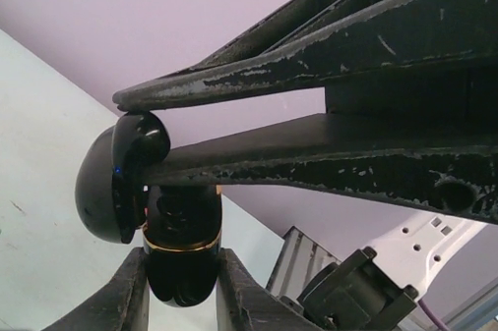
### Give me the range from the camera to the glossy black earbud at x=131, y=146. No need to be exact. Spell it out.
eleven centimetres

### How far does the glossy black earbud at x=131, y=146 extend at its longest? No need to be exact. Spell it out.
three centimetres

